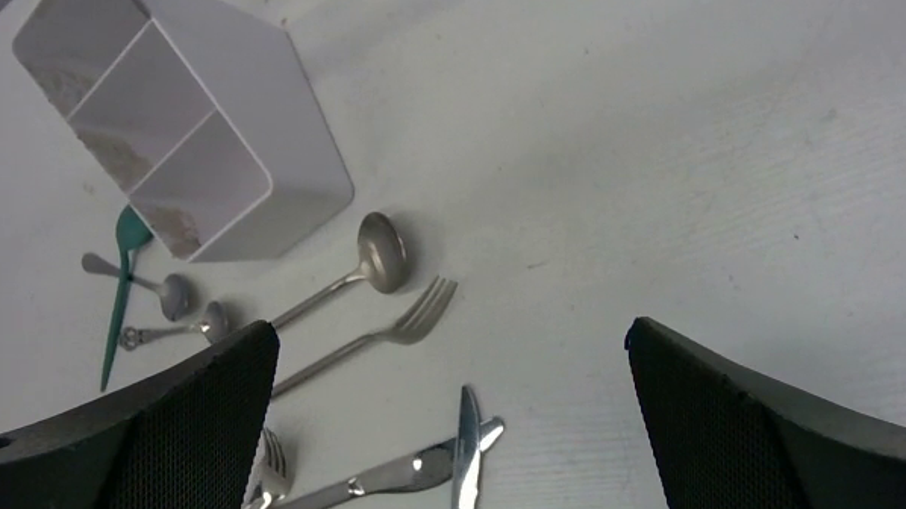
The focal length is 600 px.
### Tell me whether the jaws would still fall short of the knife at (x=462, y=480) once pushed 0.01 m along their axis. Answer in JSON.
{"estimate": true}

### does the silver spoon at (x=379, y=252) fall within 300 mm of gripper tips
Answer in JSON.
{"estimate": true}

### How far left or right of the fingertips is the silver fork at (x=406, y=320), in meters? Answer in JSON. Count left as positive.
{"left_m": 0.030}

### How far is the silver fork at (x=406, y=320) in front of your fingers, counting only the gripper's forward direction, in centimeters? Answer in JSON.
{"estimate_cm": 11.3}

